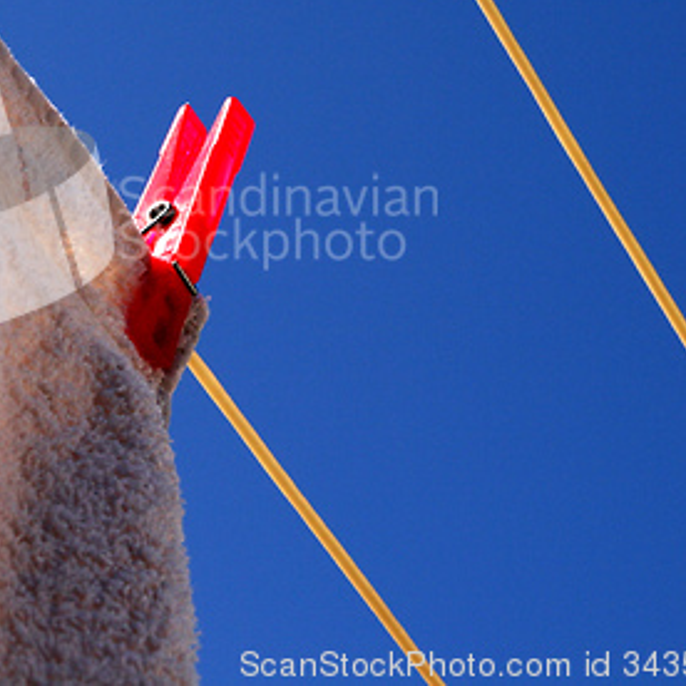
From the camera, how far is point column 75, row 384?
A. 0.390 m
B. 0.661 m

A

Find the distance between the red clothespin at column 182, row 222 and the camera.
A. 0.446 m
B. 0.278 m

A

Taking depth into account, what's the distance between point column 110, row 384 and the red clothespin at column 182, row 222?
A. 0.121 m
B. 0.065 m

B

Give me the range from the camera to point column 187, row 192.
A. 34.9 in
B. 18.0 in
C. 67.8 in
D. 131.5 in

B

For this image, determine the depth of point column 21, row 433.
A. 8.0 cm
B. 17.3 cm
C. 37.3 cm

C

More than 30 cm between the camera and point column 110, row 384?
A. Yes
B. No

A

